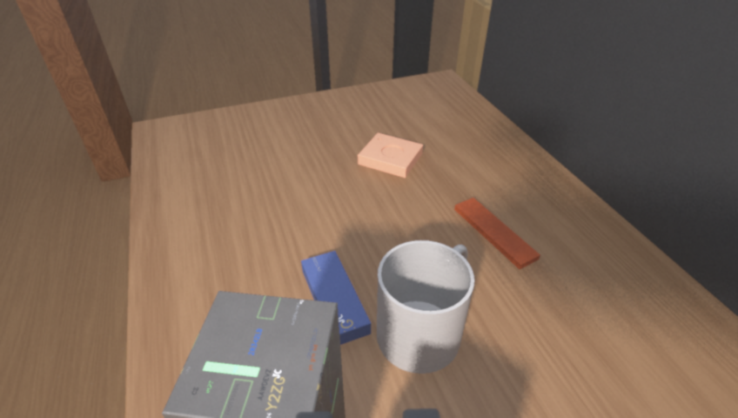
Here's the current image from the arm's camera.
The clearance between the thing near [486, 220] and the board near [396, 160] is 9.4 cm.
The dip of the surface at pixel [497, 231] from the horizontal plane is 0°.
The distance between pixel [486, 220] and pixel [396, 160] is 16.5 cm.
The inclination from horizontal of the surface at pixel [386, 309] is 90°.
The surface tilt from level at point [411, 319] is 90°.
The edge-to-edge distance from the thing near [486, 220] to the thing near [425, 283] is 8.7 cm.
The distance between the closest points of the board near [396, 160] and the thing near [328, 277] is 19.0 cm.
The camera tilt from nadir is 49°.
